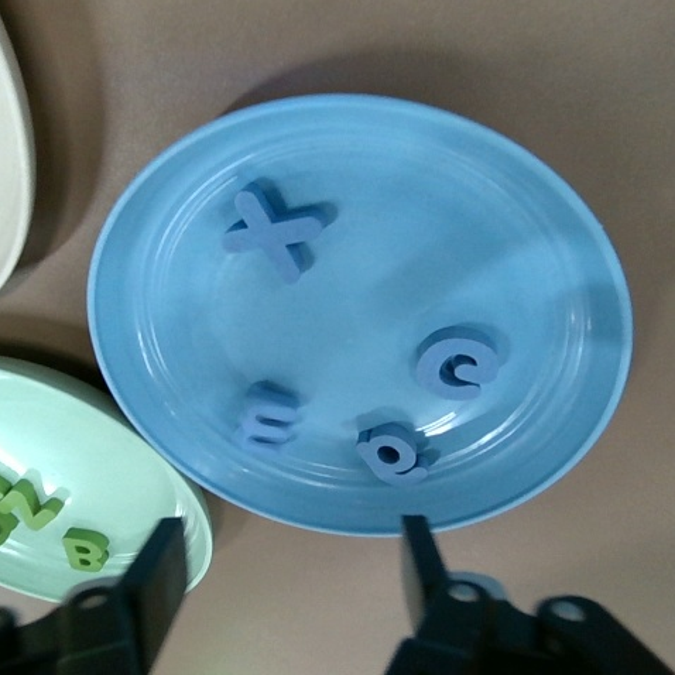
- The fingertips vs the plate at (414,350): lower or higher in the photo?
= Lower.
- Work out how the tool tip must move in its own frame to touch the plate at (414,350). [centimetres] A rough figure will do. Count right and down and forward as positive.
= [4, -5, 6]
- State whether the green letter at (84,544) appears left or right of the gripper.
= left
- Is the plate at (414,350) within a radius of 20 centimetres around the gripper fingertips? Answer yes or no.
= Yes.
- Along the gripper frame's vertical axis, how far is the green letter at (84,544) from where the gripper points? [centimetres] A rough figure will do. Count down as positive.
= 8
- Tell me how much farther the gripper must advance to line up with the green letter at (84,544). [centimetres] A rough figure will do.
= 16
